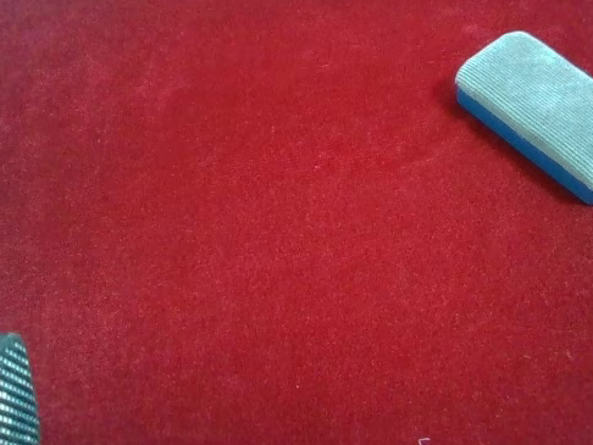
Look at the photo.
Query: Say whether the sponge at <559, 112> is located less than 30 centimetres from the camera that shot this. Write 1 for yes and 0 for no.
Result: 0
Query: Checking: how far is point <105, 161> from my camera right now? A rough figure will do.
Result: 46 centimetres
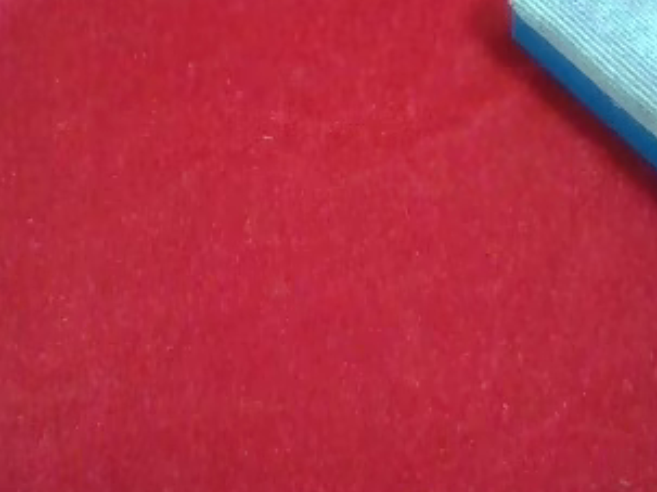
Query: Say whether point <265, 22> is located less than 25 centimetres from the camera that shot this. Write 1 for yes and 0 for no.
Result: 0
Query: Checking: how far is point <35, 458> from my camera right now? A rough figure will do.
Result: 39 centimetres
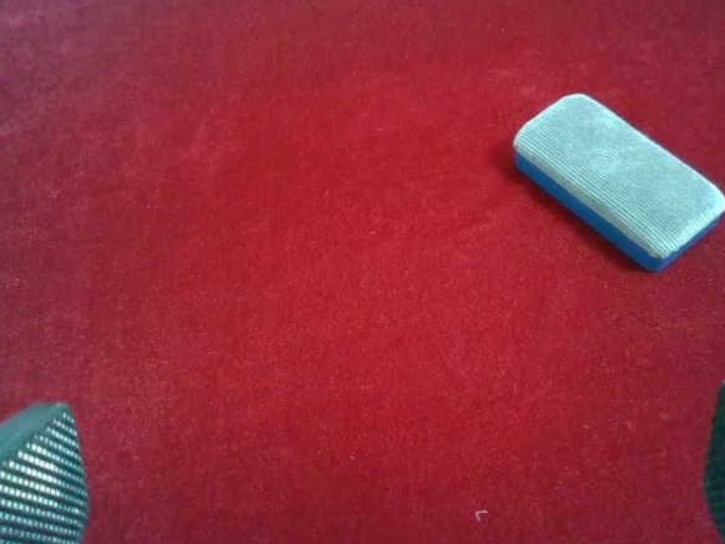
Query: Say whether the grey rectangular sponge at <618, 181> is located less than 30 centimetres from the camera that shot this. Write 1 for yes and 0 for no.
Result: 0
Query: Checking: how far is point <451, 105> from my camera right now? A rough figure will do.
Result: 49 centimetres
